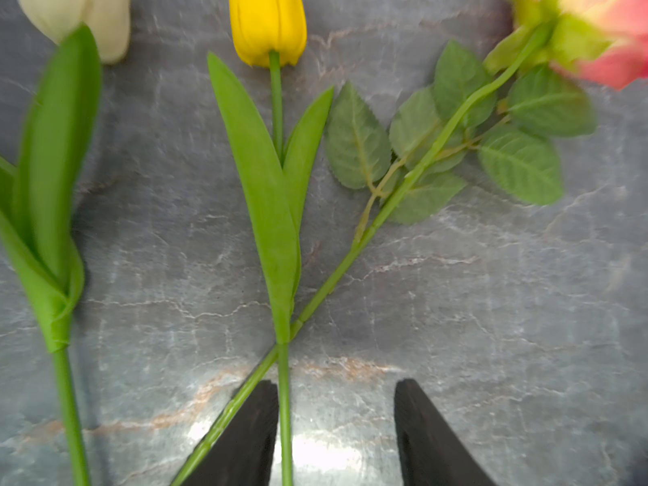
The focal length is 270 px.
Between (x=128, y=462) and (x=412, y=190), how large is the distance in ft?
0.597

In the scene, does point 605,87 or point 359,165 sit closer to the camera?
point 359,165

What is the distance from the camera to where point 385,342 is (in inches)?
5.61

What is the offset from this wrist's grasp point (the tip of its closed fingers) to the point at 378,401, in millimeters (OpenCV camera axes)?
(25, 27, 45)

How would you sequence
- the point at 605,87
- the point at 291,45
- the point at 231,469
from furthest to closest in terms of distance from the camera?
1. the point at 605,87
2. the point at 291,45
3. the point at 231,469

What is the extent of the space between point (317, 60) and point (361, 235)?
9.2 cm

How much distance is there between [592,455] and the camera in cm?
15.0

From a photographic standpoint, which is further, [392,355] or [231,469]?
[392,355]

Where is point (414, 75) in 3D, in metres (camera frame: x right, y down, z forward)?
(0.051, -0.088, 0.151)

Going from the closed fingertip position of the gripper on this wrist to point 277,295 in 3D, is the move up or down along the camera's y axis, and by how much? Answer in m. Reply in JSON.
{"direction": "up", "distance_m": 0.028}

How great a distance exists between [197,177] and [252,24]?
68 mm

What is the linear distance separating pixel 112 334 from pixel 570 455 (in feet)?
0.814

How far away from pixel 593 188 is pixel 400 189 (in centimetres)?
12.5

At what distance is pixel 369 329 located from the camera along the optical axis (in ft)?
0.466

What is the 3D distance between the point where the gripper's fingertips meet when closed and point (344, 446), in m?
0.064

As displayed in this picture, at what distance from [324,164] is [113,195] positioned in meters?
0.103

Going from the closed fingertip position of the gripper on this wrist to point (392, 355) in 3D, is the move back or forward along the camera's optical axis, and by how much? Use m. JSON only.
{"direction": "forward", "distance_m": 0.047}

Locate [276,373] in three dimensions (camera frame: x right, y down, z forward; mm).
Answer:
(-23, 61, 137)

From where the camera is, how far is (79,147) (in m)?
0.115

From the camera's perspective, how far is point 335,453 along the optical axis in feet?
0.452

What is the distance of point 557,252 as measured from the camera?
0.154 metres

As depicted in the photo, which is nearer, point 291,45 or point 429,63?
point 291,45

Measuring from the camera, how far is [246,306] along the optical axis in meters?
0.137

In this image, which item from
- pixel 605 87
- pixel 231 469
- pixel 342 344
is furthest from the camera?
pixel 605 87

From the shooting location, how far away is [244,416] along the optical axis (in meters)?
0.079

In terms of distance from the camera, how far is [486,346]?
0.147m

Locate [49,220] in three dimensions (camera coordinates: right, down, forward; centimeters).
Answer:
(-11.2, -0.9, 11.5)
